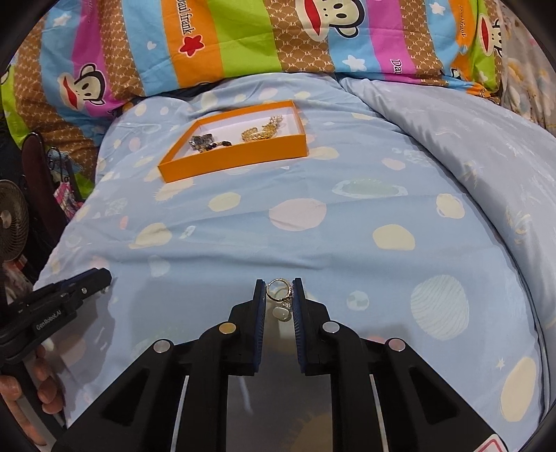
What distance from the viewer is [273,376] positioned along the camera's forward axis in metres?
0.103

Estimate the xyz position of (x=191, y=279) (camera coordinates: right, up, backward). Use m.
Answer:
(-0.068, -0.035, -0.157)

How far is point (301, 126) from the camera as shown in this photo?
0.265 metres

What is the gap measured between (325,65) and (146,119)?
52.9 centimetres

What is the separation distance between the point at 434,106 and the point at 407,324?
40.7 centimetres

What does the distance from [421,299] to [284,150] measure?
218mm

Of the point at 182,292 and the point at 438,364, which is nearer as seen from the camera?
the point at 438,364

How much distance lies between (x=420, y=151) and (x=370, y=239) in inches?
7.56

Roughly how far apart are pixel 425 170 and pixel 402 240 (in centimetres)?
12.6

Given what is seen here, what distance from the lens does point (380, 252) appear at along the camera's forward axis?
14.5 centimetres

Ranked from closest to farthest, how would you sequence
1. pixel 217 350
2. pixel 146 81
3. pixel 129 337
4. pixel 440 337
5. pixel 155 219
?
pixel 217 350
pixel 440 337
pixel 129 337
pixel 155 219
pixel 146 81

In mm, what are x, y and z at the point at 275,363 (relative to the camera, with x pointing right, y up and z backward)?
(-2, -74, -108)

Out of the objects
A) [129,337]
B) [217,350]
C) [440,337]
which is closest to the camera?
[217,350]

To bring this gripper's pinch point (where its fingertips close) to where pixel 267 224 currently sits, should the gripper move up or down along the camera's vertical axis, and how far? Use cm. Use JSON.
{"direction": "up", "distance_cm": 4.5}

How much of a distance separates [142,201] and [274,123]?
251 millimetres

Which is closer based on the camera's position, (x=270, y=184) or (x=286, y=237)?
(x=286, y=237)

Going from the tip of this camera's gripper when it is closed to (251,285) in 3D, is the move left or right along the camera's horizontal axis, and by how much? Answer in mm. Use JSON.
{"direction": "left", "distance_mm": 20}

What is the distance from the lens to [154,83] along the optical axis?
1.423ft

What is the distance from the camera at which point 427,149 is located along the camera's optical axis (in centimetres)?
22.7

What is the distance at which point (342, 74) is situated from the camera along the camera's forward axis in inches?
18.48

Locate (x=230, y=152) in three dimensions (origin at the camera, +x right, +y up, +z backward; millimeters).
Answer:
(-61, 101, -251)

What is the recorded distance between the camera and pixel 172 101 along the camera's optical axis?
0.478 metres

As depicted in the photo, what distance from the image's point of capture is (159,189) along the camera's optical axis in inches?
10.57

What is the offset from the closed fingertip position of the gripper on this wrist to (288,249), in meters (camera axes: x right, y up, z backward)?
(0.006, 0.025, -0.031)

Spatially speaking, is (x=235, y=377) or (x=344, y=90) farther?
(x=344, y=90)

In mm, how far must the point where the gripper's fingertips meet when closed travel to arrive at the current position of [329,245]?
53

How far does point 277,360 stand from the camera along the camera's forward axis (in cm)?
10.9
